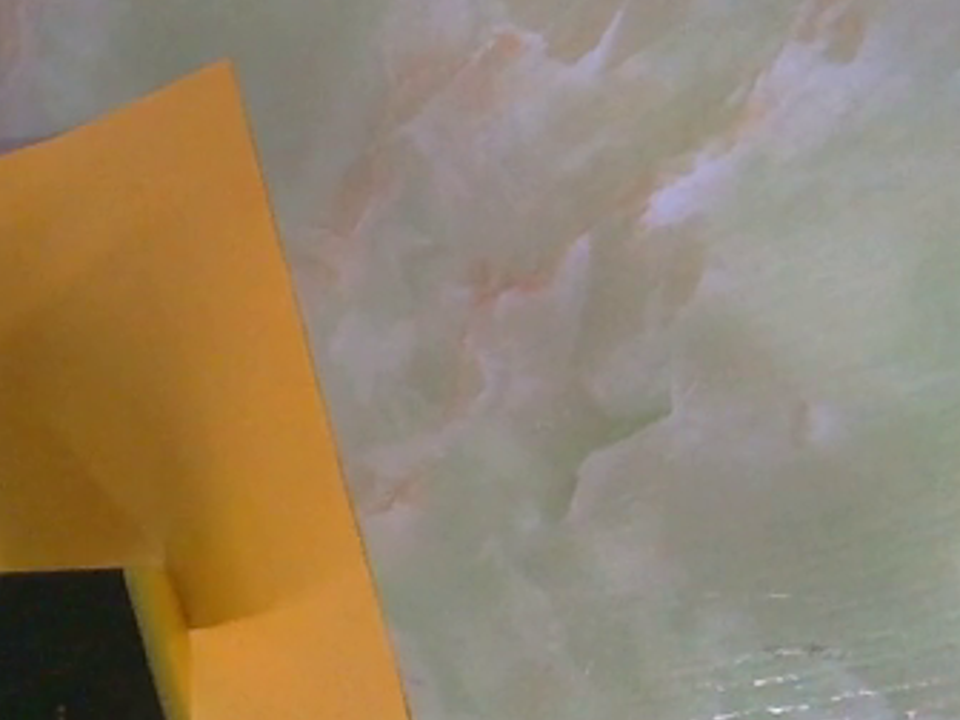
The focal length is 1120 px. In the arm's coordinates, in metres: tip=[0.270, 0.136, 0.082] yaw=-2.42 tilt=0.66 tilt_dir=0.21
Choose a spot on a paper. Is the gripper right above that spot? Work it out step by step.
Paper: pixel (55, 361)
Where the gripper would land: (817, 426)
Error right in the picture ≈ -0.167 m
Error up in the picture ≈ -0.011 m, ignoring height (the point only appears above the landing spot because of the viewpoint)
Picture right, in the arm's axes = (cos(yaw), sin(yaw)) = (cos(-2.42), sin(-2.42)) = (-0.751, -0.661)
Picture up, in the arm's axes = (-sin(yaw), cos(yaw)) = (0.661, -0.751)
Move = error right * picture right + error up * picture up = -0.167 * (-0.751, -0.661) + (-0.011) * (0.661, -0.751) = (0.118, 0.119) m
Goal = tip + move = (0.270, 0.136) + (0.118, 0.119) = (0.388, 0.255) m
Distance to move = sqrt(0.118^2 + 0.119^2) = 0.168 m
Lined up (within 0.02 m)? 0.168 >= 0.02, so no
